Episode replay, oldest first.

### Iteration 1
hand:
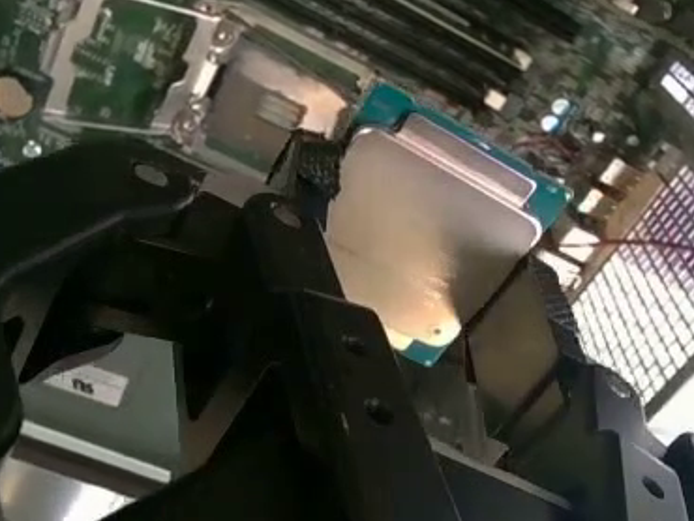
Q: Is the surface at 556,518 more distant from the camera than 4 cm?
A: yep
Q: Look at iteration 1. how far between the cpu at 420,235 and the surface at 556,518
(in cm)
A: 6.9 cm

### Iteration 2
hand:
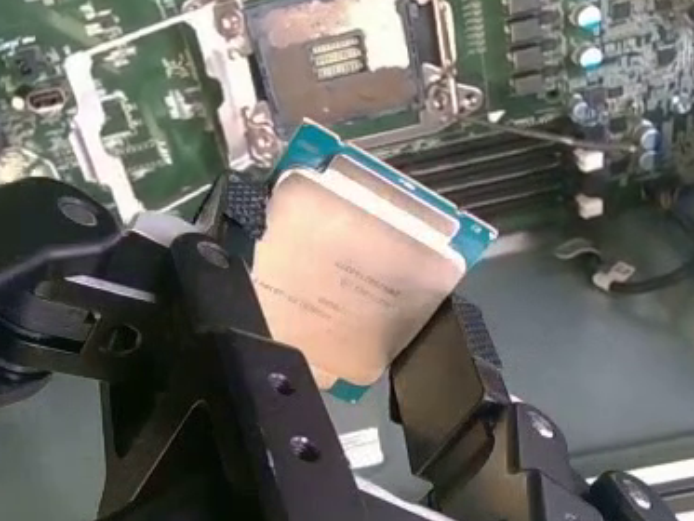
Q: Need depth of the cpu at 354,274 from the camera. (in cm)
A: 14.1 cm
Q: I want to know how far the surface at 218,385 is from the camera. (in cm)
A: 8.5 cm

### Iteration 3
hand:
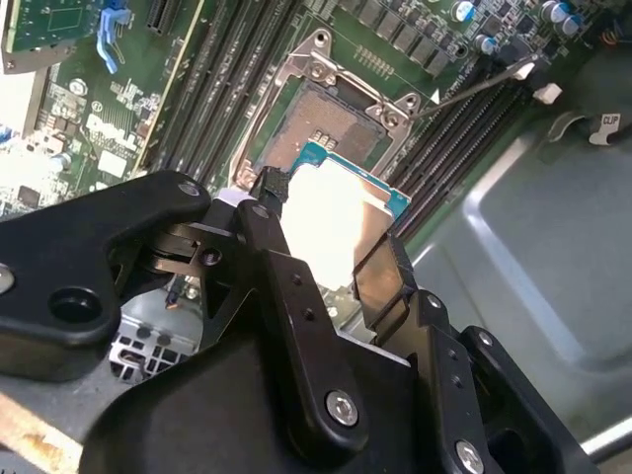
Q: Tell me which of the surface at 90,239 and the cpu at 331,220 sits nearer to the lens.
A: the surface at 90,239
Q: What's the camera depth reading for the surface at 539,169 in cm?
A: 19.8 cm
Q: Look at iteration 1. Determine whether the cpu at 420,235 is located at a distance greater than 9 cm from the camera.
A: yep
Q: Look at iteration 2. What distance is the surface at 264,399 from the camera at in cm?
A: 8.2 cm
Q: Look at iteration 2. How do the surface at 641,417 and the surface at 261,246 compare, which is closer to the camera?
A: the surface at 261,246
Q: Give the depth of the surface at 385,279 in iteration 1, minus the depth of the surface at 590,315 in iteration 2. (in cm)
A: -12.2 cm
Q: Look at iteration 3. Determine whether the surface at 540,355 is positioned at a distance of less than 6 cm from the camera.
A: nope
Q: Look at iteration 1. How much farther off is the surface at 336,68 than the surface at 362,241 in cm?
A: 19.0 cm
